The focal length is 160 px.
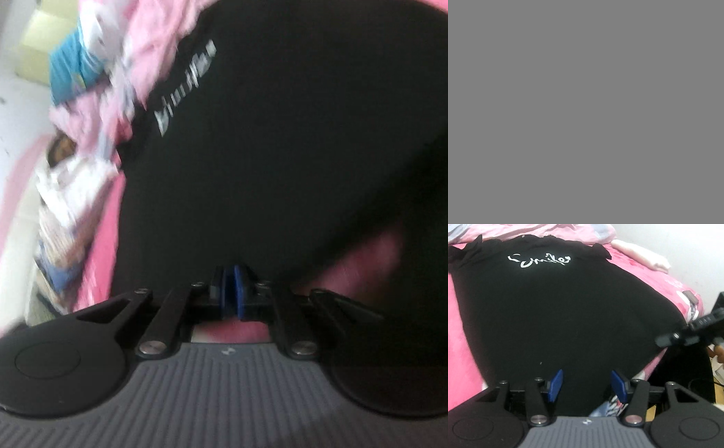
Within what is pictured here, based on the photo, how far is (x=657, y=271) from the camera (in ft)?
2.273

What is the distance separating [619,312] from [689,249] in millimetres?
1516

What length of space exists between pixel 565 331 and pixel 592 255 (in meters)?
0.417

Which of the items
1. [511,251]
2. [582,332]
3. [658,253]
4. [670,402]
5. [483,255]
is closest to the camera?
[670,402]

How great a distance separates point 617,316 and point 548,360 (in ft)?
0.510

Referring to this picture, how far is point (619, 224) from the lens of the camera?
1567 millimetres

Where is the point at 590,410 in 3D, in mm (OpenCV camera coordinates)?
(4, 77, 154)

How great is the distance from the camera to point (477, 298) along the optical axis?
20.5cm

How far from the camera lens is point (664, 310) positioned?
0.349 metres

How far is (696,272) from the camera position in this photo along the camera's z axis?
120.7 cm

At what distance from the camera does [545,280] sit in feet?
0.982

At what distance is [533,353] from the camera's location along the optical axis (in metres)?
0.170

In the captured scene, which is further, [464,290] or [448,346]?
[464,290]

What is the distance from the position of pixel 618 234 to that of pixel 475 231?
1.709 meters

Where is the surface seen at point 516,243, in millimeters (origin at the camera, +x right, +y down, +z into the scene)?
(-221, -294, 416)

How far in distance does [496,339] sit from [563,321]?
0.096 meters

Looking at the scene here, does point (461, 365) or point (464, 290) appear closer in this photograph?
point (461, 365)

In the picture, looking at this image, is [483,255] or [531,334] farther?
[483,255]

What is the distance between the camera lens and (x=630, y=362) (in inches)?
8.41

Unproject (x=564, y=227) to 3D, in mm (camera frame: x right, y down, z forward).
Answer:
(-91, -466, 574)

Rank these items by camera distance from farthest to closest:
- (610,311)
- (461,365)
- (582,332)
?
(610,311)
(582,332)
(461,365)

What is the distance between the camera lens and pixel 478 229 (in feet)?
1.235

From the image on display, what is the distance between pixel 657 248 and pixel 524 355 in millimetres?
1753
